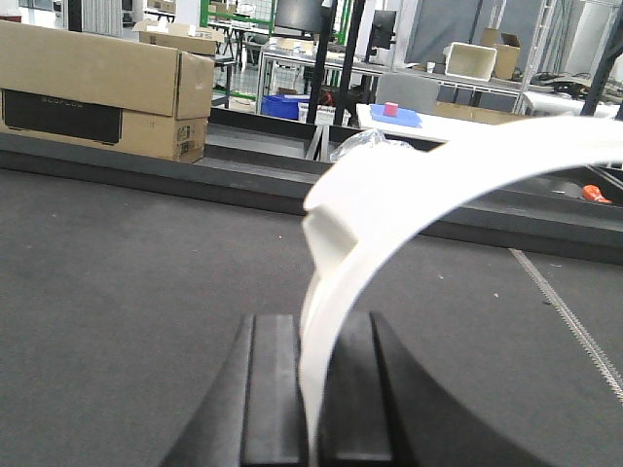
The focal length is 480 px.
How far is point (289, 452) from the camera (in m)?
0.072
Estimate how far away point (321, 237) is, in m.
0.100
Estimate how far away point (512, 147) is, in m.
0.081
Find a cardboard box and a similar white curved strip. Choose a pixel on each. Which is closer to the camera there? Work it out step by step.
Cardboard box: pixel (107, 92), depth ≈ 96.5 cm
Similar white curved strip: pixel (380, 195), depth ≈ 8.6 cm
Comparison: 8.6 < 96.5
Closer: similar white curved strip
